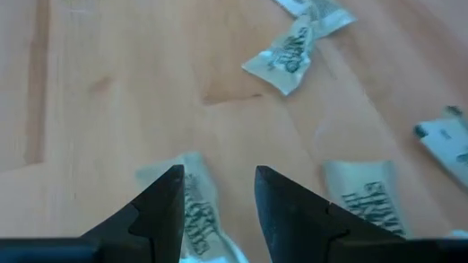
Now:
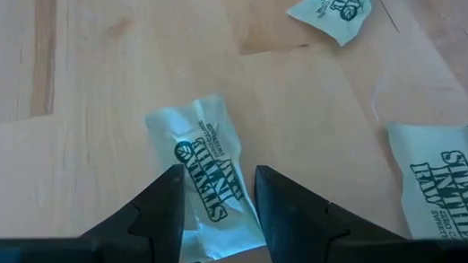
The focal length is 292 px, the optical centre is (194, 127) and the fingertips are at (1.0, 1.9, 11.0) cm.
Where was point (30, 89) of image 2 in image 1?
[25, 140]
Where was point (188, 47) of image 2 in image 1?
[160, 100]
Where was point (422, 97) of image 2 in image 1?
[353, 136]
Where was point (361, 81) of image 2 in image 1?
[304, 124]
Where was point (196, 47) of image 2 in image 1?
[166, 100]
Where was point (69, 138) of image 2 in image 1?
[58, 183]
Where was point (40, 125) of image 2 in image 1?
[34, 172]
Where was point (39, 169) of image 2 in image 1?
[32, 210]
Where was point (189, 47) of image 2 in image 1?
[160, 100]
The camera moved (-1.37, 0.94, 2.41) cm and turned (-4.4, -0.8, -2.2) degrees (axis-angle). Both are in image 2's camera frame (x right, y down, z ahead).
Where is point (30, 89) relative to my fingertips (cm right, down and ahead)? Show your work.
Match in image 1: (25, 140)
Lens distortion: small
Without the rotation = (25, 140) rotated by (4.4, 0.8, 2.2) degrees = (30, 111)
Shift in y = 111 - 89 = 22 px
Pixels from centre = 111 - 127 = -16 px
Depth = (focal length × move down - pixels from centre × move ahead) / shift = (292 × 0.94 - (-16) × 2.41) / 22 = (274.48 - (-38.56)) / 22 = 313.04 / 22 = 14.2 cm
Right of the camera = (x - centre x) × depth / focal length = (30 - 194) × 14.2 / 292 = -8.0 cm
Down from the camera = (y - centre y) × depth / focal length = (89 - 127) × 14.2 / 292 = -1.8 cm
Offset = (right, down, depth) - fingertips = (-8.0, -1.8, 14.2) - (1.0, 1.9, 11.0) = (-9.0, -3.7, 3.2) cm
Between the fingers? no
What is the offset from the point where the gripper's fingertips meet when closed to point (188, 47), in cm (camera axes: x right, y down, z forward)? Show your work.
Match in image 1: (160, 100)
Lens distortion: small
Without the rotation = (160, 100) rotated by (4.4, 0.8, 2.2) degrees = (165, 76)
Shift in y = 76 - 47 = 29 px
Pixels from centre = 76 - 127 = -51 px
Depth = (focal length × move down - pixels from centre × move ahead) / shift = (292 × 0.94 - (-51) × 2.41) / 29 = (274.48 - (-122.91)) / 29 = 397.39 / 29 = 13.7 cm
Right of the camera = (x - centre x) × depth / focal length = (188 - 194) × 13.7 / 292 = -0.3 cm
Down from the camera = (y - centre y) × depth / focal length = (47 - 127) × 13.7 / 292 = -3.8 cm
Offset = (right, down, depth) - fingertips = (-0.3, -3.8, 13.7) - (1.0, 1.9, 11.0) = (-1.3, -5.7, 2.7) cm
Between the fingers? no
